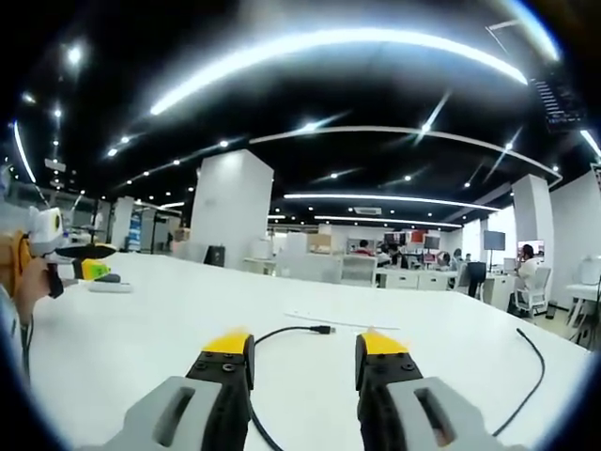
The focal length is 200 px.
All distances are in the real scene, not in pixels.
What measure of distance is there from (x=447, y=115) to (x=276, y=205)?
15.912ft

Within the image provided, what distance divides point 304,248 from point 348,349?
7.462 feet

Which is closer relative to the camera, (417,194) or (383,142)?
(383,142)

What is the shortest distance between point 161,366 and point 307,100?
3003 millimetres

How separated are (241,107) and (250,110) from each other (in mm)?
144

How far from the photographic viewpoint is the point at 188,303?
1.509 ft

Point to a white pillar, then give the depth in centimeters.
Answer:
(229, 212), 290.3 centimeters

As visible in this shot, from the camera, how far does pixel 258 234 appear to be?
353.0 centimetres

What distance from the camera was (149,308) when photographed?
35.1 centimetres

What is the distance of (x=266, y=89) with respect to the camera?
6.938 feet

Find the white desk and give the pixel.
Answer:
(140, 338)

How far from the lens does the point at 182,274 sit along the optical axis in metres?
0.847

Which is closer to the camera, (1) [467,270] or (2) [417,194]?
(1) [467,270]

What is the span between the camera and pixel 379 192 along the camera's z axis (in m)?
4.871

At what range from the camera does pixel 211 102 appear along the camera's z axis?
88.79 inches

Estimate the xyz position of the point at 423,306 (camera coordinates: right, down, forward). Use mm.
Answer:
(438, 250, 596)

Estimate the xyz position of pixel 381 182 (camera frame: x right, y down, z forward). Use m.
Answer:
(1.985, -1.390, 4.626)

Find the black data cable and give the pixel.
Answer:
[272,334]

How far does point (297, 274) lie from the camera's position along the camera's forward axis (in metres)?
1.301

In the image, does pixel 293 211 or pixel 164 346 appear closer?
pixel 164 346

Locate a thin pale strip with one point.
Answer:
(329, 321)
